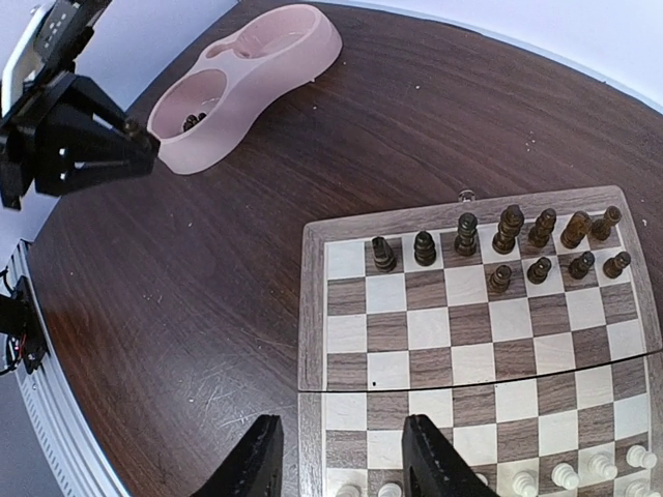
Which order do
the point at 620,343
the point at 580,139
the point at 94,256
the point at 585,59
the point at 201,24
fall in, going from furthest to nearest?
the point at 201,24 → the point at 94,256 → the point at 585,59 → the point at 580,139 → the point at 620,343

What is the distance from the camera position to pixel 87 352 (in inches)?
14.31

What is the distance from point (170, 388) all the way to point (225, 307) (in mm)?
107

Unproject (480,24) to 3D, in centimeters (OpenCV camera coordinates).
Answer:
(19.6, -30.3, 38.8)

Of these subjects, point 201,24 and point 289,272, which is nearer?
point 289,272

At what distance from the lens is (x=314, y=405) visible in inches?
9.67

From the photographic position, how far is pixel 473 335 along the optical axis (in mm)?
232

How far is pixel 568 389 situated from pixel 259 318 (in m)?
0.264

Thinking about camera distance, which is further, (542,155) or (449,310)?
(542,155)

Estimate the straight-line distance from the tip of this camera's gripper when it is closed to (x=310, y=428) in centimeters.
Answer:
17.0

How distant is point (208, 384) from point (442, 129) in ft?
1.121

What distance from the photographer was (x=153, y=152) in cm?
21.0

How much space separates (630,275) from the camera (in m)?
0.207

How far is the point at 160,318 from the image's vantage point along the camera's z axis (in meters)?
0.347

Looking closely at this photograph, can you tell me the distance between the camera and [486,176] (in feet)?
0.991

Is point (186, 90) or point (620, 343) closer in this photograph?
point (620, 343)

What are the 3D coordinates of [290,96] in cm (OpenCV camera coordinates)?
(-5.9, -18.9, 41.9)

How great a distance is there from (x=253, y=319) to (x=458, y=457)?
0.887ft

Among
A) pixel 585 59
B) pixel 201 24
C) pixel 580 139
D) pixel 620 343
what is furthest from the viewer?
pixel 201 24

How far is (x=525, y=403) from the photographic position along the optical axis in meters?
0.202

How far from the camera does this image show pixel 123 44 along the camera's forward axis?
511mm

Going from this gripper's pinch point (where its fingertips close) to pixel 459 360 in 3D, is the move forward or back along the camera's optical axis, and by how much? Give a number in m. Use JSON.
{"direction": "forward", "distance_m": 0.137}

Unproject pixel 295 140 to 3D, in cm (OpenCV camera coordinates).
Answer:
(-4.6, -11.9, 38.5)

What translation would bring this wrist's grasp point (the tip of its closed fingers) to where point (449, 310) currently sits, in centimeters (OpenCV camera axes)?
(8.0, -0.7, 15.3)

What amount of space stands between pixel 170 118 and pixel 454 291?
0.434m

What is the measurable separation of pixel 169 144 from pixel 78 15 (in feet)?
0.882

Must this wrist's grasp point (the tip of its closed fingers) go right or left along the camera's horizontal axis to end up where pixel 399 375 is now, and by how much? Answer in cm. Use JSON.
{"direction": "right", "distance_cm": 4.3}
